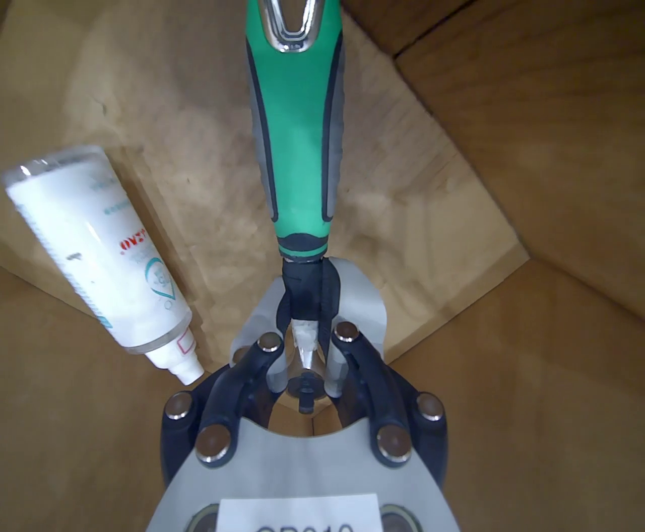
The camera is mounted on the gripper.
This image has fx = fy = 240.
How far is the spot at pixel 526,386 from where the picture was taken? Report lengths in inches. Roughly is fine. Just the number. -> 5
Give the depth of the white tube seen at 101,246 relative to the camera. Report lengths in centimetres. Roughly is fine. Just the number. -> 10
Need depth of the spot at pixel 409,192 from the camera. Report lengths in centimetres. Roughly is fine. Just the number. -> 13
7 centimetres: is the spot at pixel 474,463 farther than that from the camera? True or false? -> True
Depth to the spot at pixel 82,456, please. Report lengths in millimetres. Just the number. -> 116
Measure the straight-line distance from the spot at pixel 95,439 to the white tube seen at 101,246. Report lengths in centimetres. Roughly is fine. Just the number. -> 11
